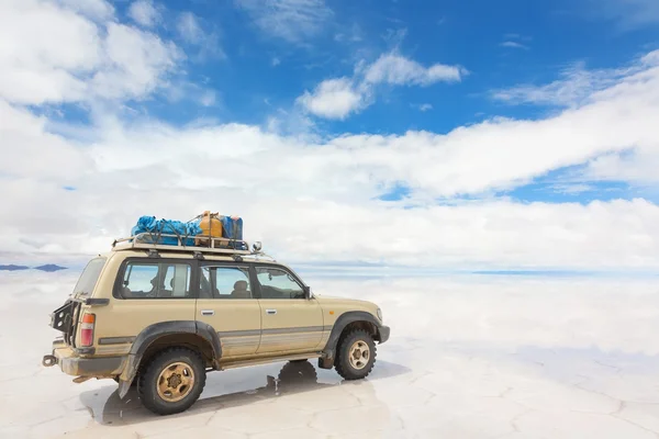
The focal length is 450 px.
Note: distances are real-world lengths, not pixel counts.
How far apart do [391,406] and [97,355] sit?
366 cm

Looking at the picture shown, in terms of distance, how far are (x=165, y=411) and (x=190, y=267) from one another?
180cm

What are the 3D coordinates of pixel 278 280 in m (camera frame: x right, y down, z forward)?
(-0.78, 0.93, 6.90)

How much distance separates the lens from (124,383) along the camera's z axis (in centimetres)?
537

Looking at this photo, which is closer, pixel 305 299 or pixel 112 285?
pixel 112 285

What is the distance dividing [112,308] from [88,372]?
2.40ft

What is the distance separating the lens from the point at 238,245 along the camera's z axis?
6781 millimetres

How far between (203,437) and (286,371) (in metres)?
3.09

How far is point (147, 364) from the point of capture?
562 cm

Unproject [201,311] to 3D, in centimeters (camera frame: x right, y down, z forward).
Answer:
(-168, 120, 595)

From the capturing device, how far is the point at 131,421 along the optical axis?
5.38m

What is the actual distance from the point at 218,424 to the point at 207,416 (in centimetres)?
33

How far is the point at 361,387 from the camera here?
22.6ft

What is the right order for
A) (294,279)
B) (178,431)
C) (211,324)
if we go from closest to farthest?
(178,431) → (211,324) → (294,279)

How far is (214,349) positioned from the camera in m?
5.94

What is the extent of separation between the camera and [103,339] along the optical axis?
5.21m

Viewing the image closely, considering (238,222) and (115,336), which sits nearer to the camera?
(115,336)

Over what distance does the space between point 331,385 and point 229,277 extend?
2.37m

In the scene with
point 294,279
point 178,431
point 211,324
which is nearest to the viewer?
point 178,431

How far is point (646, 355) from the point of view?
361 inches

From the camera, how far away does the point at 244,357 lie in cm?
634

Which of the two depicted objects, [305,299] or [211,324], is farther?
[305,299]

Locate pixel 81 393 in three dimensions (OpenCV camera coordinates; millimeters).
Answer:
(-3562, 2504, 6523)
